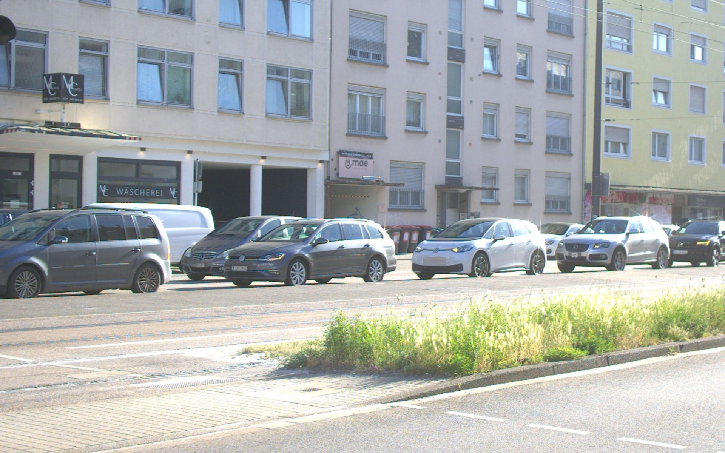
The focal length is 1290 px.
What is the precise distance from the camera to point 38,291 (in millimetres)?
21670

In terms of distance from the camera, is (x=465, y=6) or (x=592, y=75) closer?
(x=465, y=6)

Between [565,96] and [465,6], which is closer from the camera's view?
[465,6]

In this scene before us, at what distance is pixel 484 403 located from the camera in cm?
989

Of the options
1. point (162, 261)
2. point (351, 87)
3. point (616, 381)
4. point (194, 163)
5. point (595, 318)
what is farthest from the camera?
point (351, 87)

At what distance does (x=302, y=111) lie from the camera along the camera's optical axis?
4499cm

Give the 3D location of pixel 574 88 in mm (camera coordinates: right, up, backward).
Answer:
(9982, 6183, -60199)

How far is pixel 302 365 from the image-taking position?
1182 centimetres

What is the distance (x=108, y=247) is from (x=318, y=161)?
78.6 feet

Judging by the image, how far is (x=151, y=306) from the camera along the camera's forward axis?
1935 cm

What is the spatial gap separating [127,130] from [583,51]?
28.2m

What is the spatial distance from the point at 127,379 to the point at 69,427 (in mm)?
2753

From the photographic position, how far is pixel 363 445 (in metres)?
8.07

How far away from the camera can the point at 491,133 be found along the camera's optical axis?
54.8 m

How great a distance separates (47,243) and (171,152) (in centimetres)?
1933

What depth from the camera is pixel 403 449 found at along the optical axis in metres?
8.02

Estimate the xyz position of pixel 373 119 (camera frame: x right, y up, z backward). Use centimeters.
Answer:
(51, 386, -4897)

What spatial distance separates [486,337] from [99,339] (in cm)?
502

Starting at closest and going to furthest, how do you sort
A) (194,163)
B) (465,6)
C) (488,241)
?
(488,241) → (194,163) → (465,6)

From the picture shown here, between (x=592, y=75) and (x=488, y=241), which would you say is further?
(x=592, y=75)

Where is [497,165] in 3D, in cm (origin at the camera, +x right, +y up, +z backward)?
(590, 238, -5538)

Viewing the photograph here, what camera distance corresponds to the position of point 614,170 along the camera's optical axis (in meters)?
62.9

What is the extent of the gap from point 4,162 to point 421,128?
18223mm
